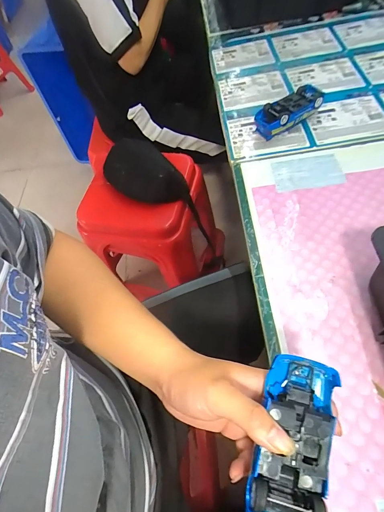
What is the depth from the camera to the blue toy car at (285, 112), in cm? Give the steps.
Opposite edges: (255, 129), (324, 94)
Actual size parallel to the image plane ≈ 14.6 cm
Size in pixels = √((324 - 255)² + (129 - 94)²) = 77 px
Focal length ≈ 300 px
Depth = focal length × actual size / size in pixels = 300 × 14.6 / 77 = 56.9 cm
